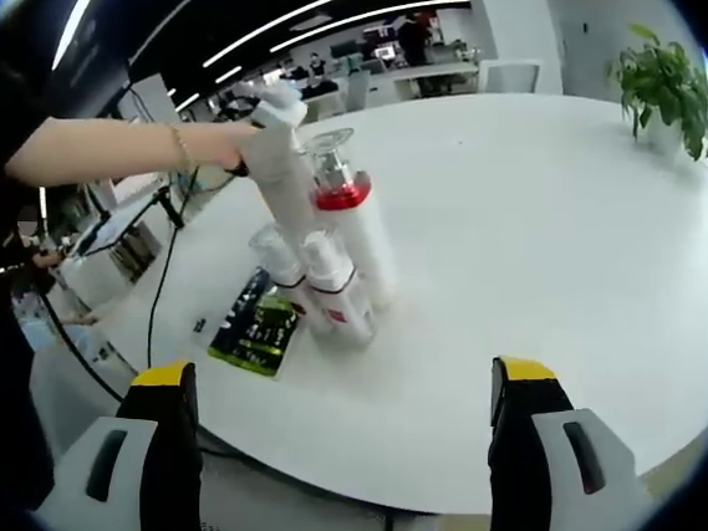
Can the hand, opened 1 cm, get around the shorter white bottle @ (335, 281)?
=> No.
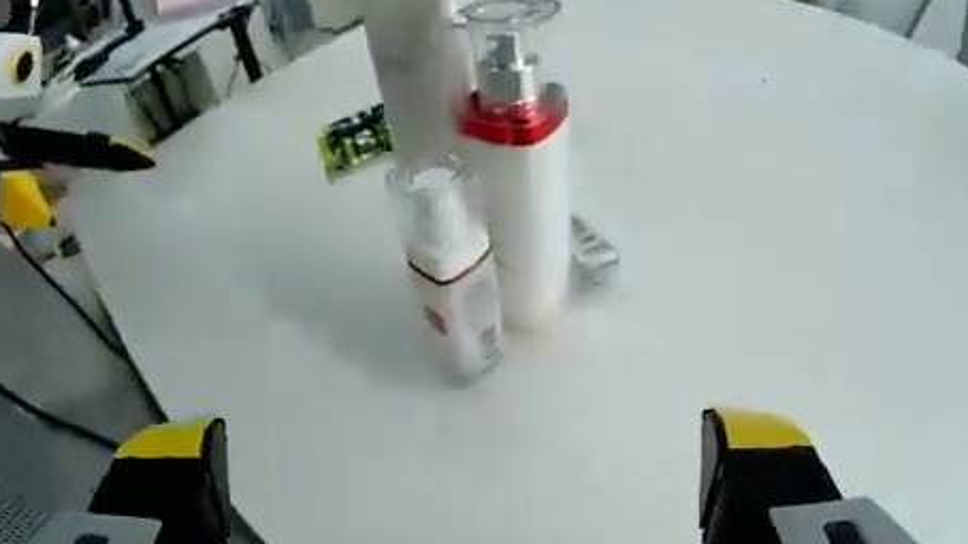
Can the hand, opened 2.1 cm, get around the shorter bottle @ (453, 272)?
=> No.
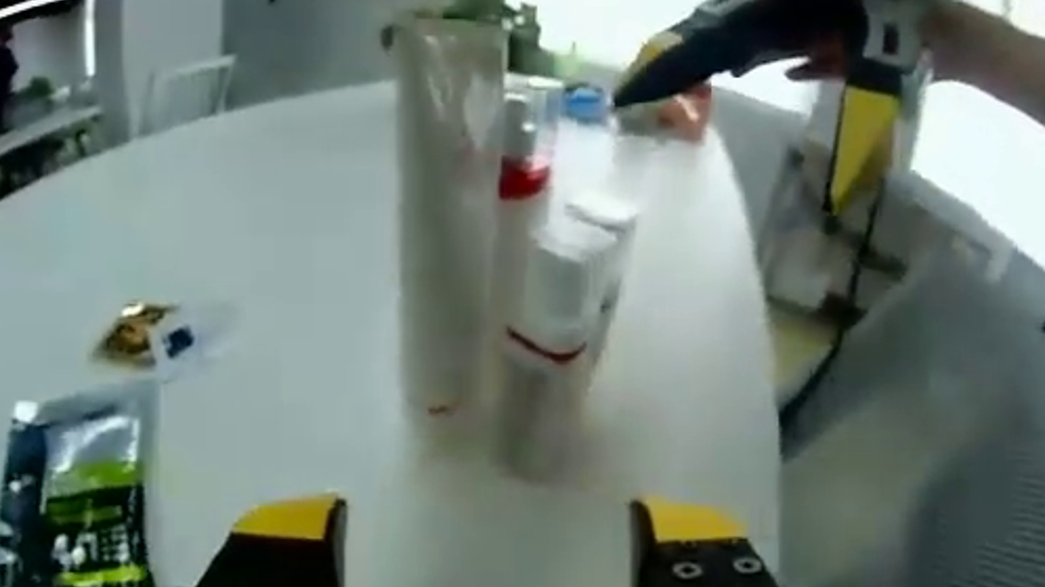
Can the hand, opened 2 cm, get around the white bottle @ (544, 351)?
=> No.
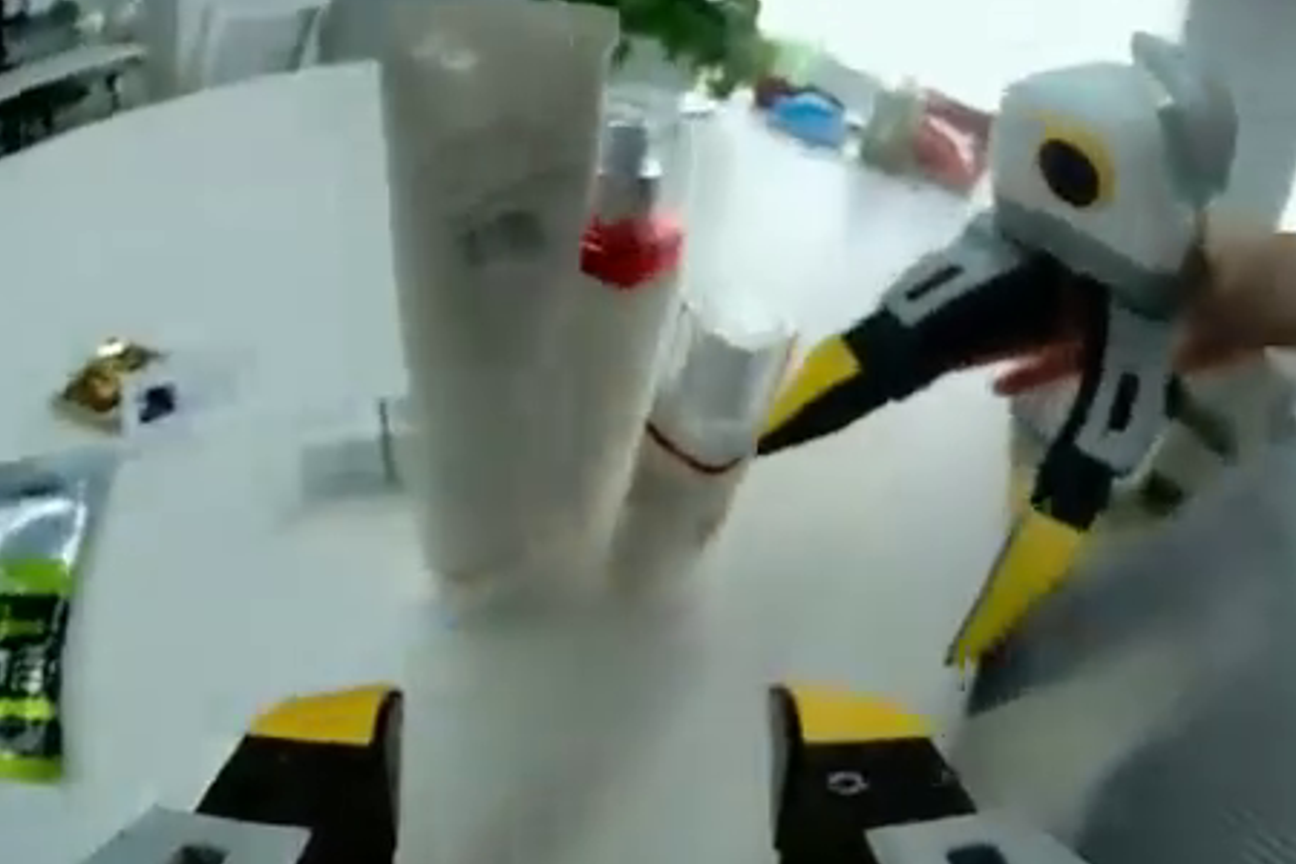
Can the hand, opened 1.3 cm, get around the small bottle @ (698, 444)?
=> No.
